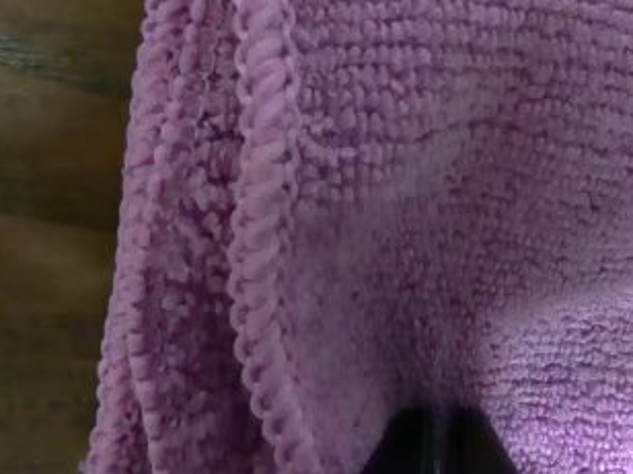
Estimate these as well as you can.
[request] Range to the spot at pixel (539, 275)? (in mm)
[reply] 90 mm
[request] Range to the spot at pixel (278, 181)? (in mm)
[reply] 79 mm
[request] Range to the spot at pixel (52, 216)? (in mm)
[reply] 82 mm
